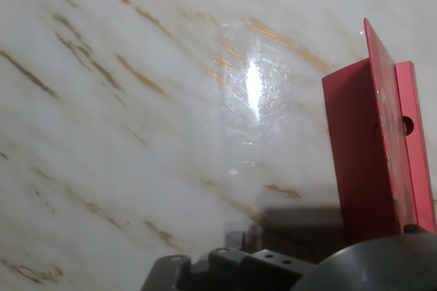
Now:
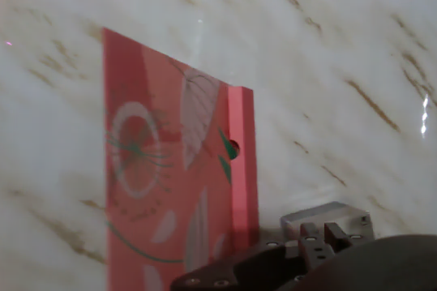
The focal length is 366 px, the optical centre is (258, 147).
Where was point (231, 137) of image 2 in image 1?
[403, 113]
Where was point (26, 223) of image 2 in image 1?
[218, 212]
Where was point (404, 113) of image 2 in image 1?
out of view
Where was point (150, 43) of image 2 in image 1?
[308, 31]
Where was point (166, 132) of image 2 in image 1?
[392, 114]
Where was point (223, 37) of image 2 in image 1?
[377, 15]
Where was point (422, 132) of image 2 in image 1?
out of view
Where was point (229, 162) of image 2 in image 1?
[405, 138]
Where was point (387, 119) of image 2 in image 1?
out of view
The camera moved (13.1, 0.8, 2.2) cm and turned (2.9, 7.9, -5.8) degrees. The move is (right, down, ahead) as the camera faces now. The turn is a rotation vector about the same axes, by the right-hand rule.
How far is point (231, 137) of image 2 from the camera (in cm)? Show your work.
Match in image 1: (403, 113)
Lens distortion: small
With the camera's turn undone = (403, 113) rotated by (-2.9, -7.9, 5.8) degrees = (349, 144)
Shift in x = 349 - 231 = 118 px
Pixels from centre = 349 - 258 = 91 px
Depth = (focal length · move right - pixels from centre · move ahead) / shift = (366 · 13.1 - 91 · 2.2) / 118 = (4794.6 - 200.2) / 118 = 4594.4 / 118 = 38.9 cm
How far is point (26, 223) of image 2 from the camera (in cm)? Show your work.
Match in image 1: (218, 212)
Lens distortion: small
With the camera's turn undone = (218, 212) rotated by (-2.9, -7.9, 5.8) degrees = (158, 226)
Shift in x = 158 - 26 = 132 px
Pixels from centre = 158 - 258 = -100 px
Depth = (focal length · move right - pixels from centre · move ahead) / shift = (366 · 13.1 - (-100) · 2.2) / 132 = (4794.6 - (-220)) / 132 = 5014.6 / 132 = 38.0 cm
